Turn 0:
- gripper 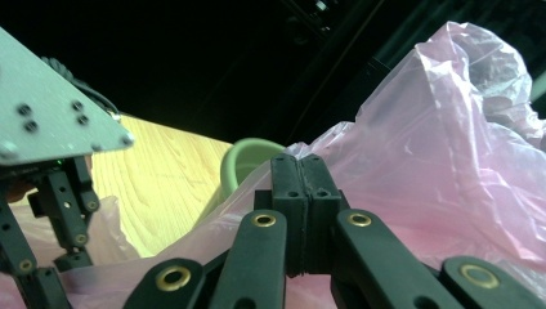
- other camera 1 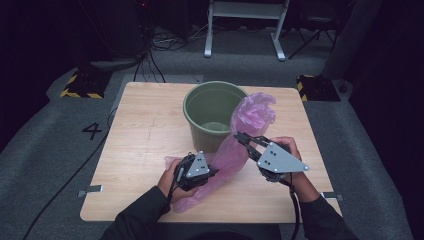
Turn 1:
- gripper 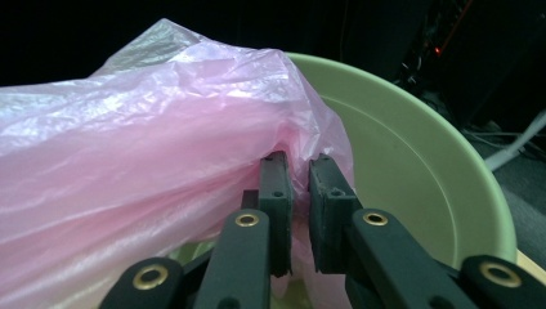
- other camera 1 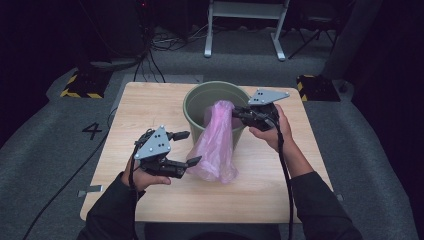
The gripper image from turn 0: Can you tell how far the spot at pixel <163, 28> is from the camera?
1.14 meters.
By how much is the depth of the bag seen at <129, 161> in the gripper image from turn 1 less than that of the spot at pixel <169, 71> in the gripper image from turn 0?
1.17 meters.
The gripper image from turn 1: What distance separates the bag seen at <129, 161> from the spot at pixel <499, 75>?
1.68 meters.
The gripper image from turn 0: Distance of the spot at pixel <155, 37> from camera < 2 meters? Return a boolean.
True
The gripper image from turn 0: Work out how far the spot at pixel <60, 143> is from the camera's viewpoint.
0.14 meters.
